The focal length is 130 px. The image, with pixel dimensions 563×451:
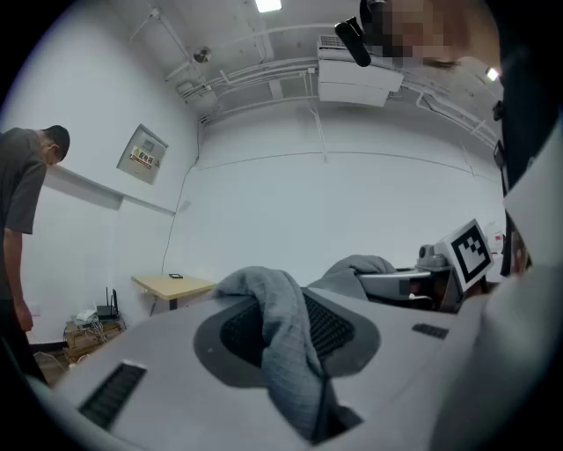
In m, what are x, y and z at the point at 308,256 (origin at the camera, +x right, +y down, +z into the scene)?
(0.242, 0.292, 1.136)

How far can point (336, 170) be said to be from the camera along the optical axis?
125.0 cm

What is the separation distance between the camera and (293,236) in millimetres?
1196

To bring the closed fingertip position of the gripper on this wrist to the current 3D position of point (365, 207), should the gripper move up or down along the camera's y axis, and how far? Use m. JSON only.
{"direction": "up", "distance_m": 0.209}

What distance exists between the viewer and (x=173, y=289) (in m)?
0.788

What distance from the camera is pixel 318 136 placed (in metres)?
1.373

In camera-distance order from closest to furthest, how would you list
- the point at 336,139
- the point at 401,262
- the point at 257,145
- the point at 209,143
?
the point at 401,262
the point at 336,139
the point at 257,145
the point at 209,143

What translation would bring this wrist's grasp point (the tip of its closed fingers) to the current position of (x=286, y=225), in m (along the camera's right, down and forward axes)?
(0.042, -0.034, 1.118)

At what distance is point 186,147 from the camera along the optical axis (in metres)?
1.449

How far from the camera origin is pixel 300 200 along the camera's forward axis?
125.3cm

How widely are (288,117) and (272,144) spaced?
1.759 ft

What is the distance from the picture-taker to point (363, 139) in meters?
1.263

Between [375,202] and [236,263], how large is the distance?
149.2 cm

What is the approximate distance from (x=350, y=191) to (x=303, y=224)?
0.565 m

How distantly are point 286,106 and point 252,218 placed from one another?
173.8cm

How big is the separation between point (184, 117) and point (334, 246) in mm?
2462

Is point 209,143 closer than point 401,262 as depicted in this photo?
No

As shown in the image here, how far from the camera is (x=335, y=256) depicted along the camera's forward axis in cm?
109.3

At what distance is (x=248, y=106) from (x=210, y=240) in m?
1.899

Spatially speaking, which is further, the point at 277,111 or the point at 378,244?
the point at 277,111

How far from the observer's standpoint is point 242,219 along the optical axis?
4.338 ft

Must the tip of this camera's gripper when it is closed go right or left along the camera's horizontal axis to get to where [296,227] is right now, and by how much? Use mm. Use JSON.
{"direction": "right", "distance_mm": 138}

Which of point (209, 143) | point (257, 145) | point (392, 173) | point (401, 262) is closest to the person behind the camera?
point (401, 262)

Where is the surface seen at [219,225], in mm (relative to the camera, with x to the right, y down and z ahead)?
(-669, 14, 1360)

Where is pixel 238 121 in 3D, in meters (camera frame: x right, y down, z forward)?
(-0.640, -1.561, 1.661)

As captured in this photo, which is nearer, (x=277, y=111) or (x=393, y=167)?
(x=393, y=167)

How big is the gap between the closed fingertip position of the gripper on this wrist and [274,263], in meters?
1.112
